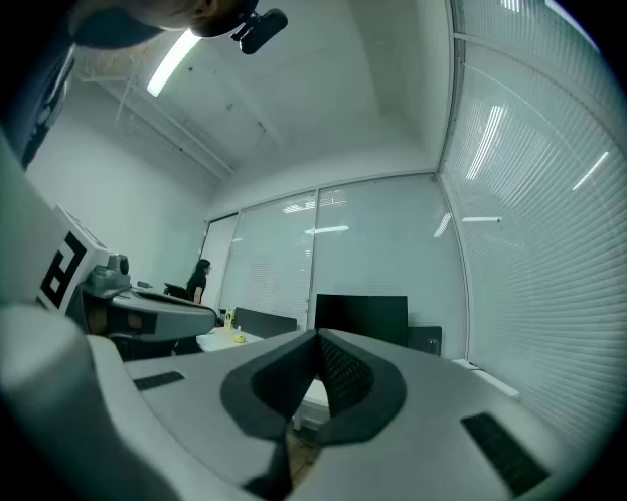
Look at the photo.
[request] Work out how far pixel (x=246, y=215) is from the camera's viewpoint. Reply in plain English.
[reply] It's roughly 206.9 cm from the lens.
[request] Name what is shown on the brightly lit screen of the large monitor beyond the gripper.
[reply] Nothing; the large monitor's screen is dark.
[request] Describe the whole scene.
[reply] A wide fisheye view looks over a pale gripper with dark fingers into an office with white walls, glass partitions and strip lights on the ceiling. Dark monitors stand beyond the gripper, and a dark-haired person in dark clothing is in the background to the left. Part of another person's head shows at the top edge, and a similar pale device with a black-and-white marker is on the left.
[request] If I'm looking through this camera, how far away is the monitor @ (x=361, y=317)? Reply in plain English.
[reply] Somewhere near 92.6 cm.
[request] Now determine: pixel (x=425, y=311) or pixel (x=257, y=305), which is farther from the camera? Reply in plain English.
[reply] Pixel (x=257, y=305) is the more distant one.
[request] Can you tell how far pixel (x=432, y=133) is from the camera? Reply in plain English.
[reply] I'd say 105.0 cm.
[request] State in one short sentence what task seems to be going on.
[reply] A gripper is being held or set up in an office, but no clear manipulation task is visible.
